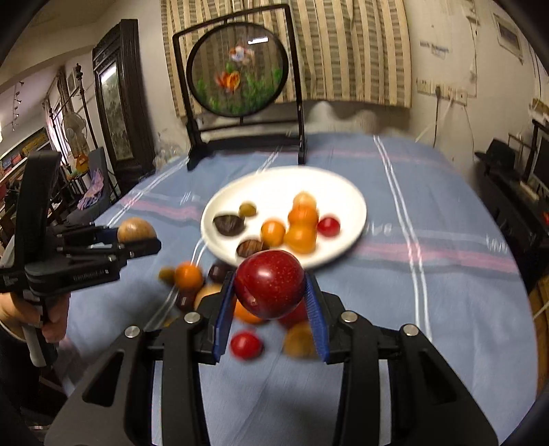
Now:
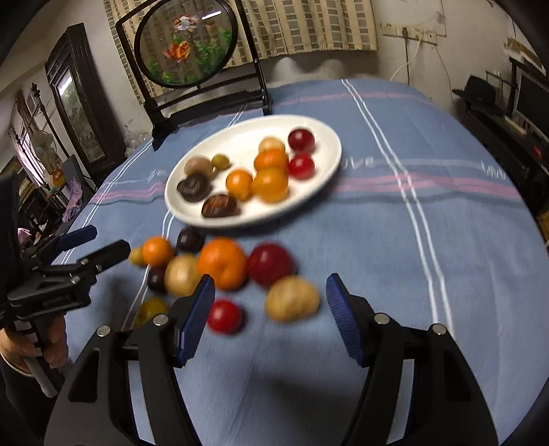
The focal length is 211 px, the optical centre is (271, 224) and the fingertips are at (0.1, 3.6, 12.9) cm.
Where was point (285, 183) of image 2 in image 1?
[313, 239]
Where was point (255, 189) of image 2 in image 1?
[287, 240]
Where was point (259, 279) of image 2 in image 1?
[280, 319]
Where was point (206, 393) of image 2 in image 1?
[218, 404]
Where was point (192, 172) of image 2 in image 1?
[230, 210]
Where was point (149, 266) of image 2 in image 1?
[177, 286]
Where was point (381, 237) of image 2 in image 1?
[386, 298]
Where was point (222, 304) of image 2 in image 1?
[245, 335]
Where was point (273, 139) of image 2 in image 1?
[307, 194]
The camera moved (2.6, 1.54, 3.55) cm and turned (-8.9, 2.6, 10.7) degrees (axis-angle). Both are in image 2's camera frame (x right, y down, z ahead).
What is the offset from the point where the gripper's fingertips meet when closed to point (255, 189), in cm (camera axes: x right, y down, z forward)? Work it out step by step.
Match in image 1: (287, 240)
Lens distortion: small
Corrected for the turn = (287, 240) rotated by (8.9, -2.6, -10.7) degrees = (277, 205)
Parallax in x = 277 - 255 = 22 px
Pixels from centre = 277 - 271 = 6 px
Depth = (focal length * move right - pixels from centre * move ahead) / parallax = (211 * 2.6 - 6 * 3.55) / 22 = (548.6 - 21.3) / 22 = 527.3 / 22 = 24.0 cm
Right of the camera = (x - centre x) * depth / focal length = (255 - 271) * 24.0 / 211 = -1.8 cm
Down from the camera = (y - centre y) * depth / focal length = (189 - 224) * 24.0 / 211 = -4.0 cm
From the fingertips = (right, down, depth) - fingertips = (-1.8, -4.0, 24.0) - (0.1, 3.6, 12.9) = (-1.9, -7.6, 11.1) cm
Would the fingertips close on that exact spot? no
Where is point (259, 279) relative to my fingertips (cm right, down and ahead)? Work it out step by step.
Match in image 1: (280, 319)
Lens distortion: too large to triangulate
Estimated depth ≈ 16.5 cm
Right of the camera ≈ -1.0 cm
Down from the camera ≈ 4.5 cm
From the fingertips = (right, down, depth) - fingertips = (-1.0, 4.5, 16.5) - (0.1, 3.6, 12.9) = (-1.1, 0.9, 3.6) cm
Would the fingertips close on that exact spot? no
